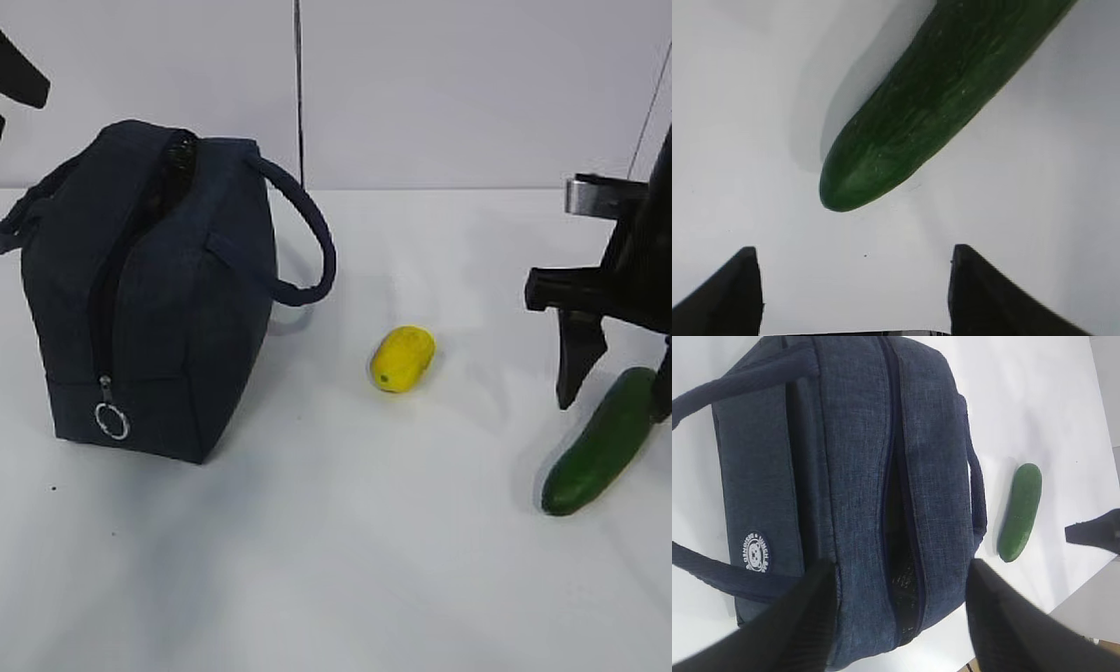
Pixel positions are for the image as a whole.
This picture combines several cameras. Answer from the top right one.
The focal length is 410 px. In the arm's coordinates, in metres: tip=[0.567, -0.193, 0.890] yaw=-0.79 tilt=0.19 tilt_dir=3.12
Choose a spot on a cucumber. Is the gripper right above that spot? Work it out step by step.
Cucumber: pixel (939, 94)
Going straight down, the gripper lands at: (870, 170)
Gap right in the picture ~ 0.025 m
Gap up in the picture ~ 0.034 m
Picture right, in the arm's axes = (cos(yaw), sin(yaw)) = (cos(-0.79), sin(-0.79)) = (0.704, -0.710)
Picture up, in the arm's axes = (-sin(yaw), cos(yaw)) = (0.710, 0.704)
Move = gap right * picture right + gap up * picture up = 0.025 * (0.704, -0.710) + 0.034 * (0.710, 0.704) = (0.042, 0.006) m
New position = tip + move = (0.567, -0.193) + (0.042, 0.006) = (0.609, -0.187) m
Length of the move = sqrt(0.042**2 + 0.006**2) = 0.042 m
Lined up (within 0.02 m)? 0.042 >= 0.02, so no
